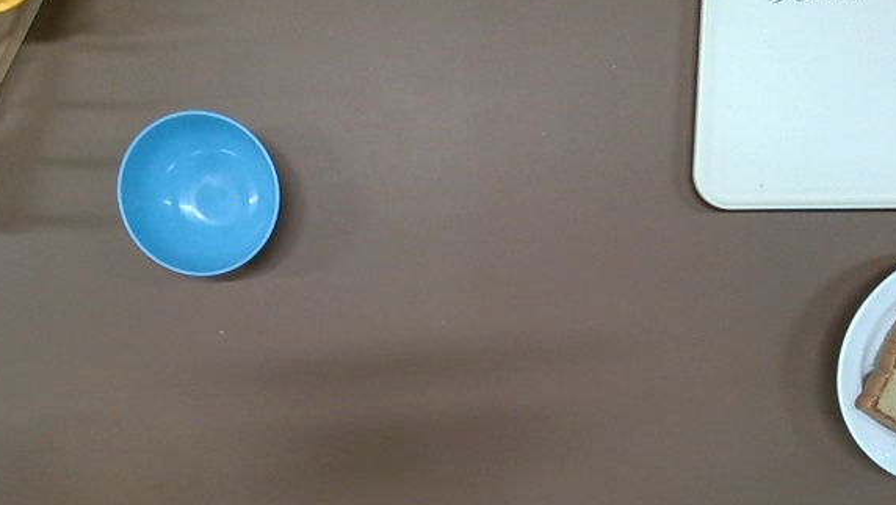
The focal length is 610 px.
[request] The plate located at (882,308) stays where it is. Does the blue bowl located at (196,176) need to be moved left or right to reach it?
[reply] right
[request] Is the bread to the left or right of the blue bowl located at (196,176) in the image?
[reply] right
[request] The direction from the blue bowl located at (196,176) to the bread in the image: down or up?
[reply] down
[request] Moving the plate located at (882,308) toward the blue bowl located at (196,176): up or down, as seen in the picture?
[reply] up
